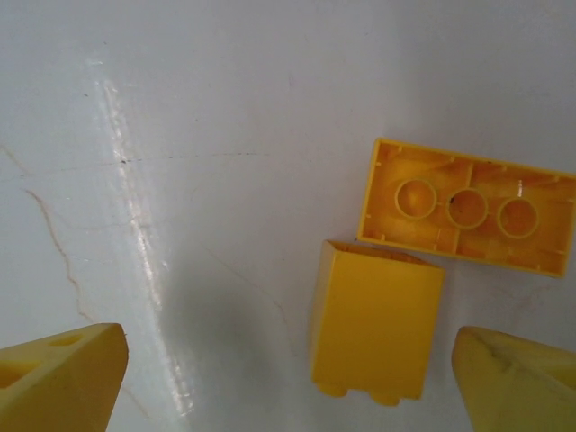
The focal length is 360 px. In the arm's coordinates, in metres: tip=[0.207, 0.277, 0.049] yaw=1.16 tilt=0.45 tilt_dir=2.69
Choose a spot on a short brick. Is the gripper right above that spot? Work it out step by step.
Short brick: at (378, 325)
Where the gripper would land: (288, 305)
Gap right in the image: about 0.025 m
Gap up in the image: about 0.003 m
Image right, in the arm's axes = (cos(yaw), sin(yaw)) = (cos(1.16), sin(1.16)) = (0.399, 0.917)
Image up, in the arm's axes = (-sin(yaw), cos(yaw)) = (-0.917, 0.399)
Move = gap right * image right + gap up * image up = 0.025 * (0.399, 0.917) + 0.003 * (-0.917, 0.399) = (0.007, 0.024) m
Target = tip + move = (0.207, 0.277) + (0.007, 0.024) = (0.214, 0.301) m
Distance to move = sqrt(0.007^2 + 0.024^2) = 0.025 m
Lined up (within 0.02 m)? 0.025 >= 0.02, so no
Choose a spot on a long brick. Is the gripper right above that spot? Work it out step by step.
Long brick: at (463, 207)
Where the gripper would land: (288, 305)
Gap right in the image: about 0.053 m
Gap up in the image: about 0.036 m
Image right, in the arm's axes = (cos(yaw), sin(yaw)) = (cos(1.16), sin(1.16)) = (0.399, 0.917)
Image up, in the arm's axes = (-sin(yaw), cos(yaw)) = (-0.917, 0.399)
Move = gap right * image right + gap up * image up = 0.053 * (0.399, 0.917) + 0.036 * (-0.917, 0.399) = (-0.012, 0.063) m
Target = tip + move = (0.207, 0.277) + (-0.012, 0.063) = (0.195, 0.340) m
Distance to move = sqrt((-0.012)^2 + 0.063^2) = 0.064 m
Lined up (within 0.02 m)? 0.064 >= 0.02, so no
